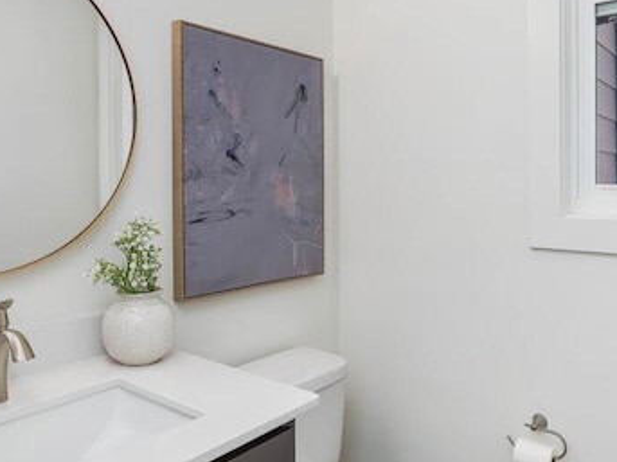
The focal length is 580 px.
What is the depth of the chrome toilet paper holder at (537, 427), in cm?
156.9
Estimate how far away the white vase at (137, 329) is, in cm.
124.8
